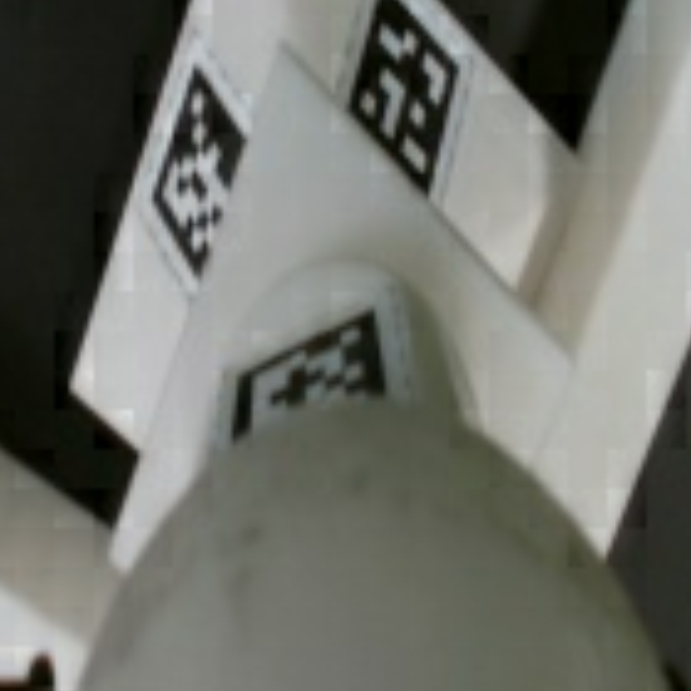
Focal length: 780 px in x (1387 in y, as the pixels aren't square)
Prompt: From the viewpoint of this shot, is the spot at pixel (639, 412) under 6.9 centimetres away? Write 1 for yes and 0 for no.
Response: 0

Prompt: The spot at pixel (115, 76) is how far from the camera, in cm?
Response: It's about 17.3 centimetres away.

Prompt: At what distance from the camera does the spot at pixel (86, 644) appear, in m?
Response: The depth is 0.169 metres.

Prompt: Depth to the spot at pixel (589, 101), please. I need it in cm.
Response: Roughly 18.2 centimetres from the viewpoint.

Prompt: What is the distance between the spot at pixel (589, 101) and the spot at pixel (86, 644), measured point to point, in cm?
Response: Roughly 13.3 centimetres in a straight line.

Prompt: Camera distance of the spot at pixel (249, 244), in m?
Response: 0.119 metres from the camera.

